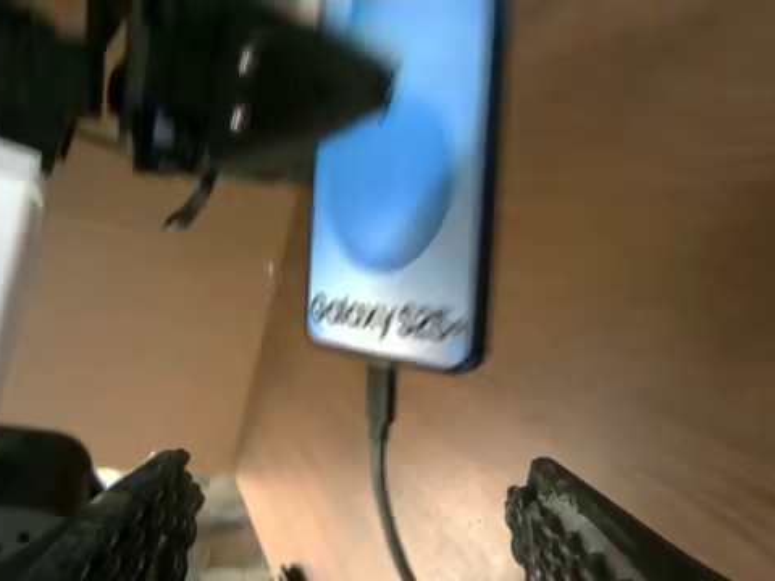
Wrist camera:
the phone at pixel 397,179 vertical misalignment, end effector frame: up: 35 millimeters
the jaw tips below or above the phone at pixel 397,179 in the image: below
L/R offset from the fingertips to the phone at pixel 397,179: right: 11 millimeters
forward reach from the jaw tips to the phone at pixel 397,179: 88 millimeters
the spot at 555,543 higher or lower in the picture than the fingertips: lower
